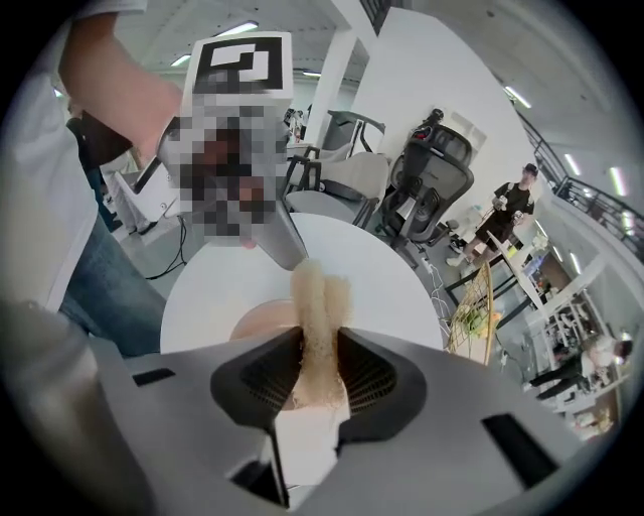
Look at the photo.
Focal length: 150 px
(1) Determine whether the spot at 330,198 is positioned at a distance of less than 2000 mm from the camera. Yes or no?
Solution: yes
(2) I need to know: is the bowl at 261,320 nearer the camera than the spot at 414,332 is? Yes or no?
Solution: yes
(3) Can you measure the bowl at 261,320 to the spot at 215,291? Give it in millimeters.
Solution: ~97 mm
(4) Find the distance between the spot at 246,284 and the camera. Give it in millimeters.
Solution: Its depth is about 224 mm.
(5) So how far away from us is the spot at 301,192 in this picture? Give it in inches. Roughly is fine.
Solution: 37 in from the camera.
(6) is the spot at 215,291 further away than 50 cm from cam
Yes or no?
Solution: no
